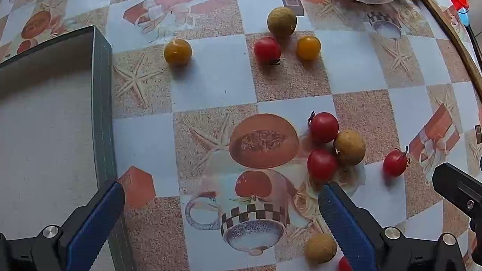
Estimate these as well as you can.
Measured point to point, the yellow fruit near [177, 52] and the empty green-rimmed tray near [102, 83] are 0.067 m apart.
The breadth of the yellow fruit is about 0.023 m.
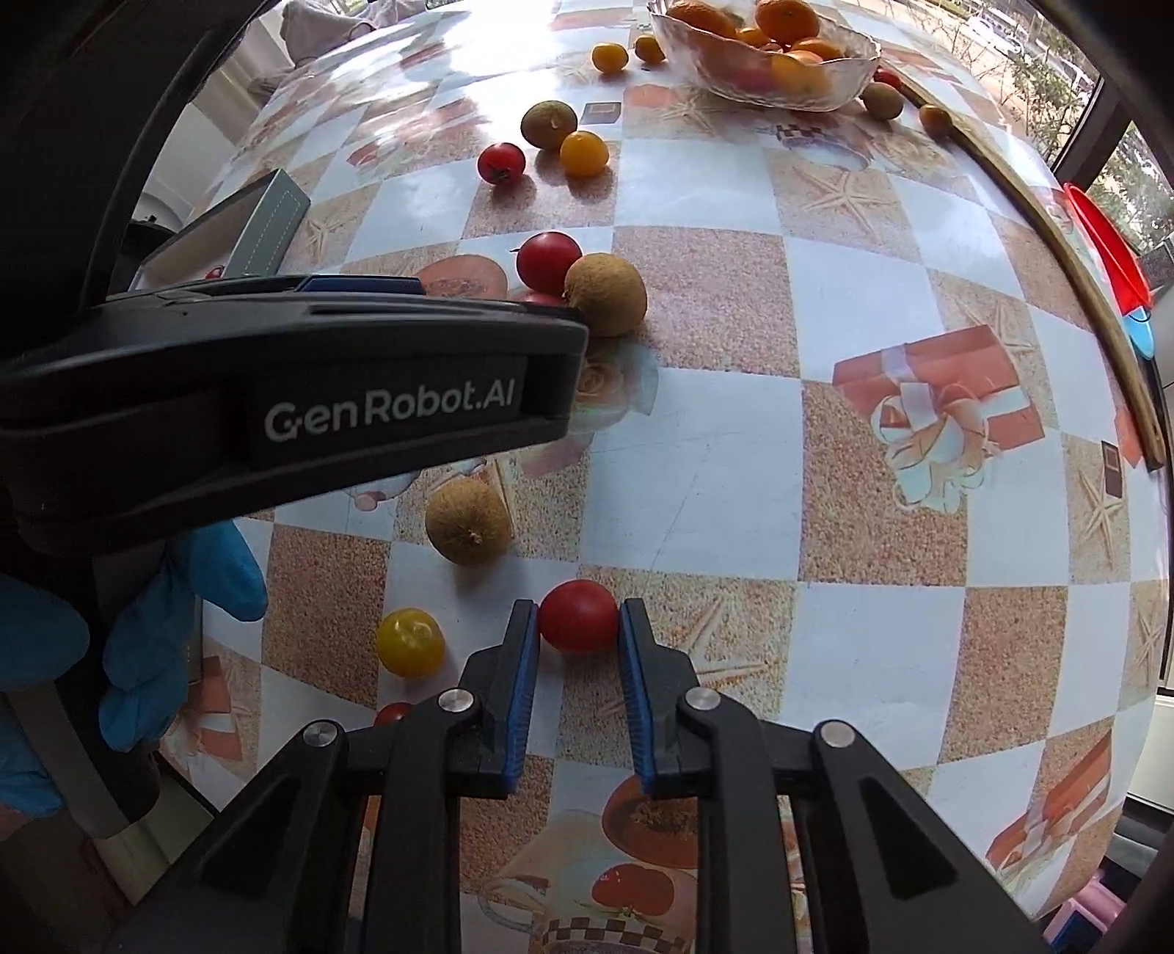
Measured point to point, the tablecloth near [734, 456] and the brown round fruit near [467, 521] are 0.080 m apart.
